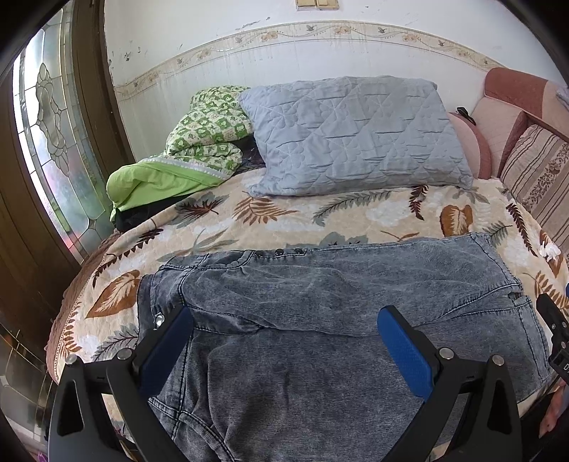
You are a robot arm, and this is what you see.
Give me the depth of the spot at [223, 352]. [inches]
8.8
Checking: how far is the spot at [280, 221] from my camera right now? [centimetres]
46.1
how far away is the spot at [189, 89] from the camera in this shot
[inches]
29.8
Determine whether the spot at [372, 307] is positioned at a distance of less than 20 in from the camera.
yep
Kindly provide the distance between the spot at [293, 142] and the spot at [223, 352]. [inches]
19.0
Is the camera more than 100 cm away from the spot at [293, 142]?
nope
